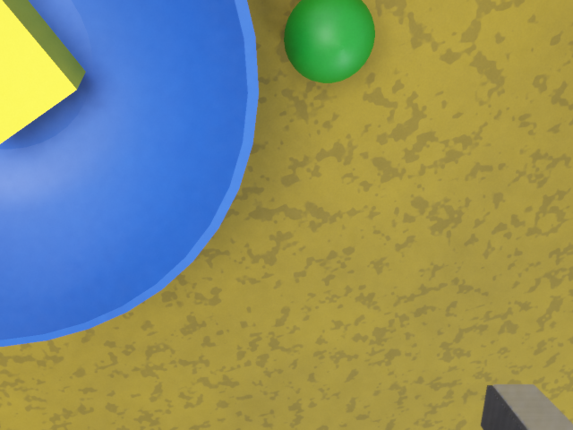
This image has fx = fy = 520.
How far is the ball at (x=329, y=38) displaced sideways from the gripper fingers? Report lengths in inches. Roughly is fine. Reply in plain English. It's 1 inch to the right.
Tell me whether the bowl at (x=56, y=182) or point (x=27, y=312) is closer to the end effector's fingertips. Reply in plain English. Point (x=27, y=312).
To aim at point (x=33, y=246), where should the TCP go, across and up or down? Report lengths in inches. Roughly is fine. Reply in plain English. That's 3 inches to the left and 0 inches up.
how far r the fingers from point (x=560, y=159)
Report lengths in inches. Roughly is fine. Reply in plain English. Close to 8 inches.
vertical distance from gripper axis to the ball at (x=329, y=38) (gripper frame)? Report lengths in inches. Roughly is fine. Reply in plain English. Should be 3 inches up.
Along the gripper's forward direction, how far do the fingertips have left to the ball at (x=329, y=38)? Report lengths in inches. Roughly is fine. Reply in plain English. 3 inches more.
